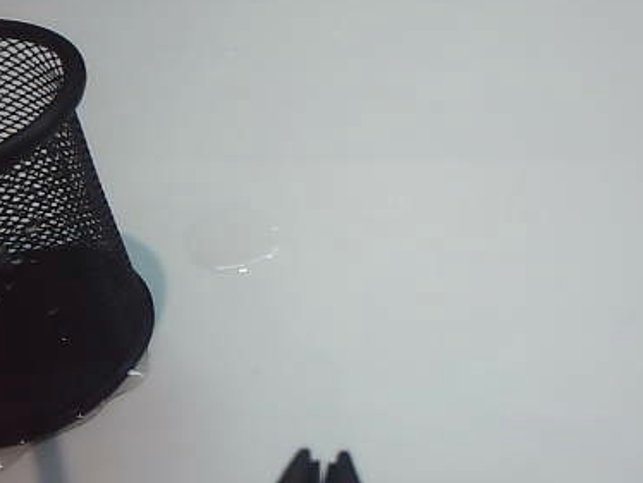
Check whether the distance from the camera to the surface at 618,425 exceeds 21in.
Nope
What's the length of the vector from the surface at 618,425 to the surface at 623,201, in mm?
106mm
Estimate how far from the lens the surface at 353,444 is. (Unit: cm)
23.8cm
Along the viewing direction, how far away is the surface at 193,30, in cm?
44.7cm
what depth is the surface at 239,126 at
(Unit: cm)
36.9cm
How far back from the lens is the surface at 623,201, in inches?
12.0in
